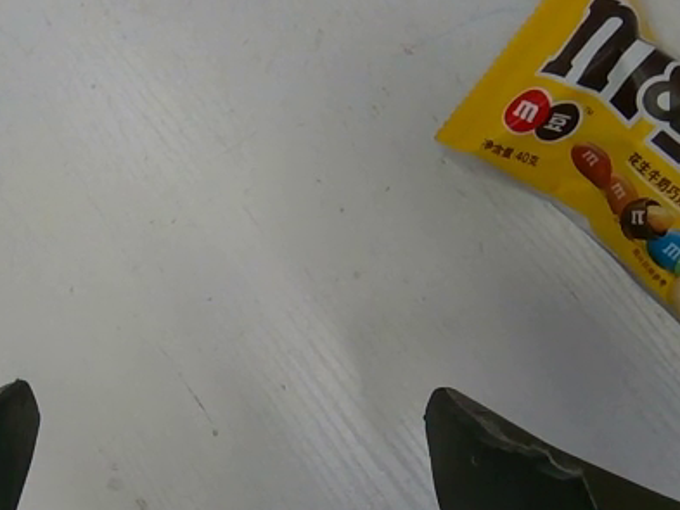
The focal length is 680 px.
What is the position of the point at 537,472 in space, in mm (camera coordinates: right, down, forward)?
(28, 31, 97)

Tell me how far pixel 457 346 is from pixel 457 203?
0.047 meters

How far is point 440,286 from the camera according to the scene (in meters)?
0.233

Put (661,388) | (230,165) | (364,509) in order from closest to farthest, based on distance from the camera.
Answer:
(661,388) → (364,509) → (230,165)

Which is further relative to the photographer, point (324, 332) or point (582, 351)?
point (324, 332)

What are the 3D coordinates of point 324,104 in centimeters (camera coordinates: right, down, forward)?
(-0.6, -5.3, 24.9)

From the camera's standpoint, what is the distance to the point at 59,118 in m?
0.287

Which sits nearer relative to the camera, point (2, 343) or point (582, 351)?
point (582, 351)

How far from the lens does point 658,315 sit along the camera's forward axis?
0.212 meters

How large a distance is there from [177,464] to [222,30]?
17.0 cm

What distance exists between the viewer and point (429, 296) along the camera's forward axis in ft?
0.766

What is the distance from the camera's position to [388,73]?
24.2 cm

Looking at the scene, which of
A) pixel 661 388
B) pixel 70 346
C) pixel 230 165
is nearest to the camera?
pixel 661 388

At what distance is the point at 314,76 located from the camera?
0.251 m

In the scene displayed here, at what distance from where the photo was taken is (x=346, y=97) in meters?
0.247

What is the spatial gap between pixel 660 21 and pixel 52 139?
0.752 feet

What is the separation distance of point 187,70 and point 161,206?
5.4cm

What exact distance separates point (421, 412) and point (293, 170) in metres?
0.098

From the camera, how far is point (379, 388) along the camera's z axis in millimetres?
237

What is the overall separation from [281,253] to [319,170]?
0.108ft

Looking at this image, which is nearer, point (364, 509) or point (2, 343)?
point (364, 509)

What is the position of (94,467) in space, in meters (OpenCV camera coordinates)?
(-0.105, 0.091, 0.273)

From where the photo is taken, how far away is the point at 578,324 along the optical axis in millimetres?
219
